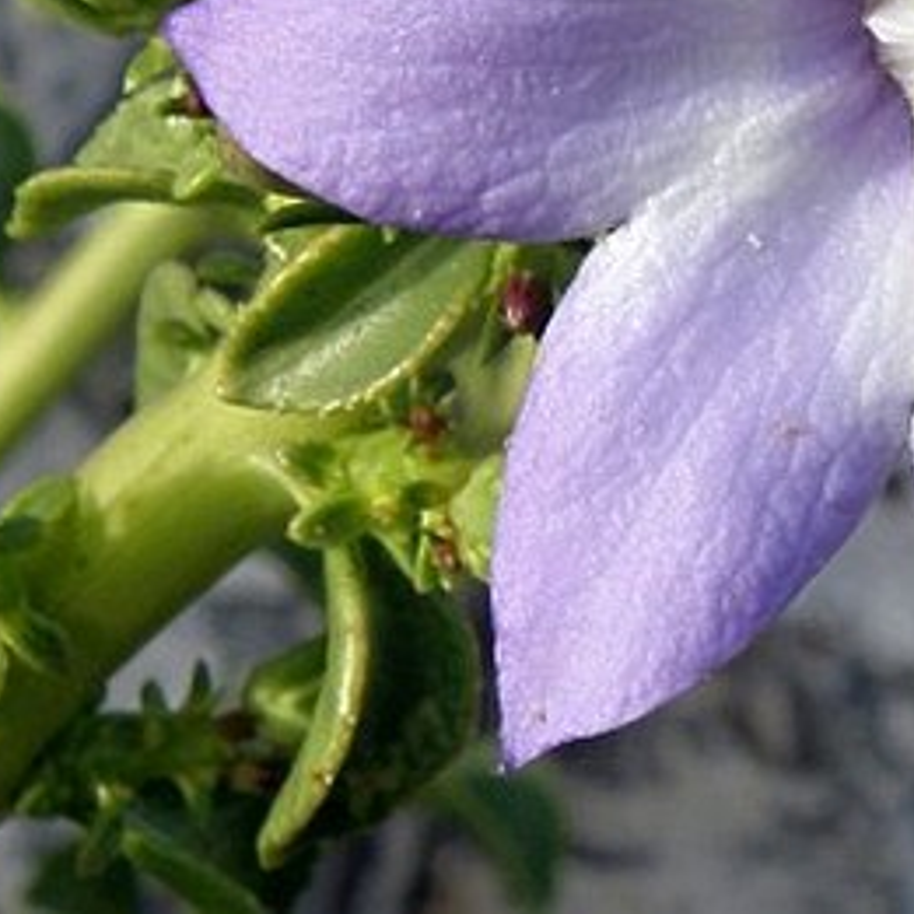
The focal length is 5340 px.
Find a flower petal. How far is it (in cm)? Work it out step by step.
Pixel: (705, 425)
Edge pixels: (516, 761), (887, 89)
Size in pixels = √((887 - 516)² + (761 - 89)²) = 768 px
Physical size ≈ 2.0 cm
Distance = focal length · physical size / size in pixels = 5340 · 2.0 / 768 = 13.9 cm
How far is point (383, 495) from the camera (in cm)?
15.5
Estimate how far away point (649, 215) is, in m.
0.138
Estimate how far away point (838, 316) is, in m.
0.140
